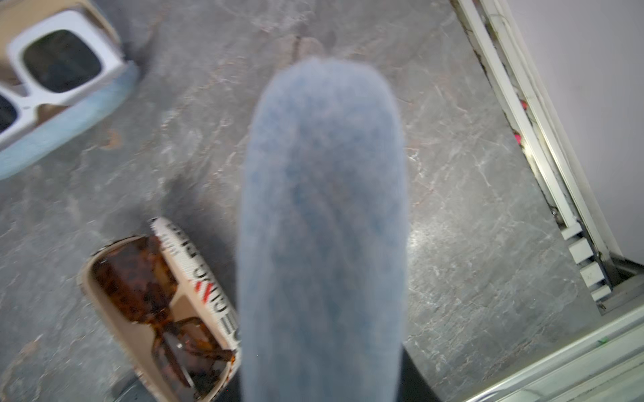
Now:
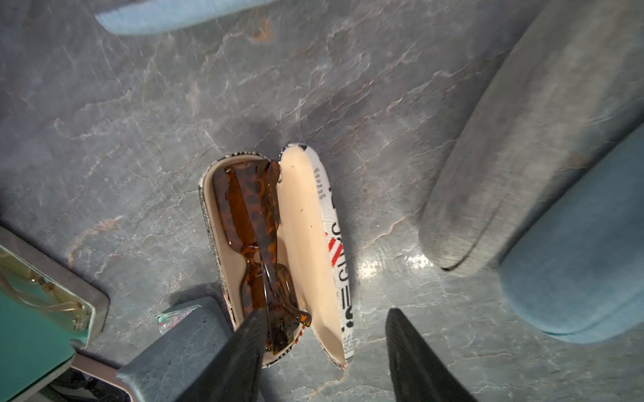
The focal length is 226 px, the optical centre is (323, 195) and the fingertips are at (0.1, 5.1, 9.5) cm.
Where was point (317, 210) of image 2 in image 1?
[178, 265]
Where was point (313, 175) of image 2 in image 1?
[167, 239]
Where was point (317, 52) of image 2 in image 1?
[159, 140]
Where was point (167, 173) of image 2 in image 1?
[71, 278]
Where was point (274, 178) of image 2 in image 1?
[156, 248]
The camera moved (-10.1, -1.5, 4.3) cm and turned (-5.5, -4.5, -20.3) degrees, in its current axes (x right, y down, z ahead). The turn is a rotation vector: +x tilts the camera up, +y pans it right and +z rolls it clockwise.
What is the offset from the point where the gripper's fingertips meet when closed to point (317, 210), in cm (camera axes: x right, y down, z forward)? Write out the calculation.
Match in image 1: (178, 265)
Lens distortion: small
With the camera's turn undone = (178, 265) rotated by (5.5, 4.5, 20.3) degrees = (193, 192)
Shift in x = 193 - 317 = -124 px
Pixels from centre = 193 - 323 = -130 px
Depth = (focal length * move right - pixels from centre * move ahead) / shift = (226 * (-10.1) - (-130) * 4.3) / (-124) = (-2282.6 - (-559)) / (-124) = -1723.6 / (-124) = 13.9 cm
Right of the camera = (x - centre x) * depth / focal length = (317 - 323) * 13.9 / 226 = -0.4 cm
Down from the camera = (y - centre y) * depth / focal length = (210 - 195) * 13.9 / 226 = 0.9 cm
From the fingertips = (right, down, depth) - fingertips = (-0.4, 0.9, 13.9) - (0.1, 5.1, 9.5) = (-0.5, -4.2, 4.4) cm
Between the fingers? no
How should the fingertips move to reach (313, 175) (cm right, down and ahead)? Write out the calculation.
Match in image 1: (167, 239)
Lens distortion: small
With the camera's turn undone = (167, 239) rotated by (5.5, 4.5, 20.3) degrees = (190, 165)
Shift in x = 190 - 313 = -123 px
Pixels from centre = 190 - 323 = -133 px
Depth = (focal length * move right - pixels from centre * move ahead) / shift = (226 * (-10.1) - (-133) * 4.3) / (-123) = (-2282.6 - (-571.9)) / (-123) = -1710.7 / (-123) = 13.9 cm
Right of the camera = (x - centre x) * depth / focal length = (313 - 323) * 13.9 / 226 = -0.6 cm
Down from the camera = (y - centre y) * depth / focal length = (175 - 195) * 13.9 / 226 = -1.2 cm
From the fingertips = (right, down, depth) - fingertips = (-0.6, -1.2, 13.9) - (0.1, 5.1, 9.5) = (-0.7, -6.3, 4.4) cm
Between the fingers? no
